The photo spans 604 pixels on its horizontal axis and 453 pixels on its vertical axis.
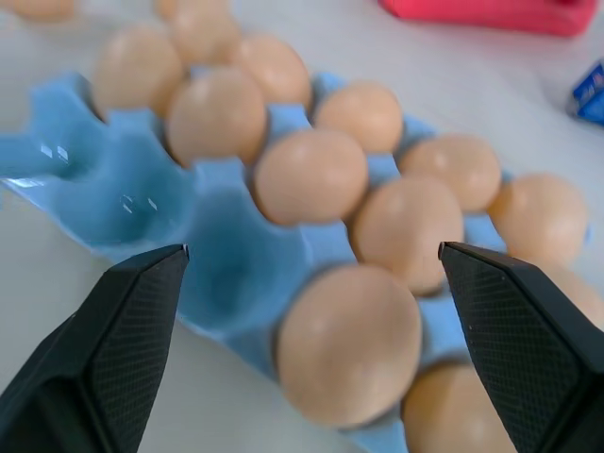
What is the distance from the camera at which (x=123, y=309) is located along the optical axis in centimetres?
6.4

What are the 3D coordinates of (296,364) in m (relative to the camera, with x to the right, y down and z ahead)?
(0.000, 0.039, 0.104)

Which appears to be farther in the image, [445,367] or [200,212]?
[200,212]

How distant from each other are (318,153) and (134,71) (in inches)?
3.56

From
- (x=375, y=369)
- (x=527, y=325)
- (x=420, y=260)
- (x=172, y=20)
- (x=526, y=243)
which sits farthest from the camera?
(x=172, y=20)

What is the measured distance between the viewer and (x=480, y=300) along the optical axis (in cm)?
8.2

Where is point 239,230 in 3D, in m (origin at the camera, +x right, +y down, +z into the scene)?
(-0.022, 0.002, 0.141)

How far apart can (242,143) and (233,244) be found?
4.1 centimetres

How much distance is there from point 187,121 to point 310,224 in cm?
6.5

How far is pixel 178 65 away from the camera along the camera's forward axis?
0.556ft

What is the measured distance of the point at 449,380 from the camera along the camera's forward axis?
0.11 metres

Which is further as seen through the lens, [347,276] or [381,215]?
[381,215]

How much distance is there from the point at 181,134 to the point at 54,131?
0.06 m

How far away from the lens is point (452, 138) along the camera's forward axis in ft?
0.53

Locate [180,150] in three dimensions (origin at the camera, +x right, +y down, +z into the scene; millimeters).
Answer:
(-47, -30, 151)

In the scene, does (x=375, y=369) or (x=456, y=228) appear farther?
(x=456, y=228)

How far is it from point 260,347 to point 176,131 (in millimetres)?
94

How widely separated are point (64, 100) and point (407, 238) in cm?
15.3

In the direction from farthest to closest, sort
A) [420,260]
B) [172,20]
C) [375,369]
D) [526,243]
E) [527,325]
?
[172,20] → [526,243] → [420,260] → [375,369] → [527,325]

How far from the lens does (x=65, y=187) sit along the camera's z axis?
0.13 m

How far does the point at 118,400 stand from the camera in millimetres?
62

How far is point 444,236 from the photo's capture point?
0.13 m

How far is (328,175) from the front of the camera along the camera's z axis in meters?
0.14
